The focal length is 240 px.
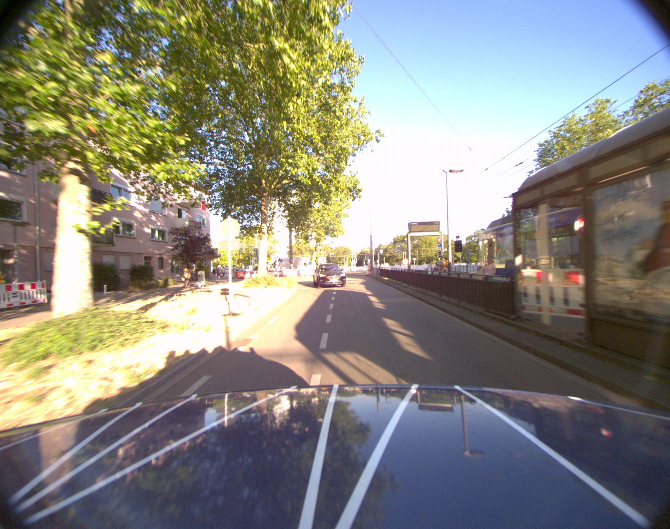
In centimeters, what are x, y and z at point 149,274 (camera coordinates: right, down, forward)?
(-1558, 65, 1958)

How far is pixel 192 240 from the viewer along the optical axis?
23828 mm

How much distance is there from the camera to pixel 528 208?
14.3 feet

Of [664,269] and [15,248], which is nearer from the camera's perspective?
[664,269]

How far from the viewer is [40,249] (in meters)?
14.2

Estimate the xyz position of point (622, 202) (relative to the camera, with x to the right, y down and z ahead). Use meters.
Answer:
(3.51, -0.79, 2.88)

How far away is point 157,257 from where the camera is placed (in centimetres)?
2305

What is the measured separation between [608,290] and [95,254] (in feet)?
84.0

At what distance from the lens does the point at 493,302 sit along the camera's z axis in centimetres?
548

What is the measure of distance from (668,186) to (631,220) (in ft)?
1.40

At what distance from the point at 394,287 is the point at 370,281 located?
6.07 m

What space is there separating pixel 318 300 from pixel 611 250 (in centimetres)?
933

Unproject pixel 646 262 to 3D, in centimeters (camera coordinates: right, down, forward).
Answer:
(352, -6, 267)

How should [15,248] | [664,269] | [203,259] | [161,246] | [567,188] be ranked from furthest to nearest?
[203,259] → [161,246] → [15,248] → [567,188] → [664,269]

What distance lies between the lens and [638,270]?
2742mm

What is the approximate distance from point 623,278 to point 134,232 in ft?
91.2

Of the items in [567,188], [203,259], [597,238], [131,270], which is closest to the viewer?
[597,238]

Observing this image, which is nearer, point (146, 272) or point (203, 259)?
point (146, 272)

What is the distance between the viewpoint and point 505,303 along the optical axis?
5.00m

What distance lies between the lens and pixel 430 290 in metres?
9.43

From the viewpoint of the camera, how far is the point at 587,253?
3.29 meters

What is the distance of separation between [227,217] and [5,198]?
37.5 ft

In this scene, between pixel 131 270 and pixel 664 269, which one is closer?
pixel 664 269
